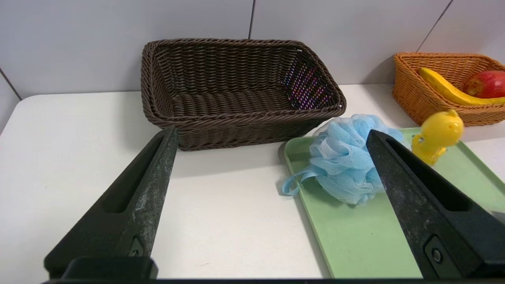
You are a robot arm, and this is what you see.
Between the orange basket at pixel (418,95) and the dark basket at pixel (236,118), which is at greater depth?
the orange basket
I'm curious how long the dark basket at pixel (236,118) is. Report lengths in cm.
29.5cm
How wide is the dark basket at pixel (236,118) from the gripper's point of view, in cm?
19.0cm
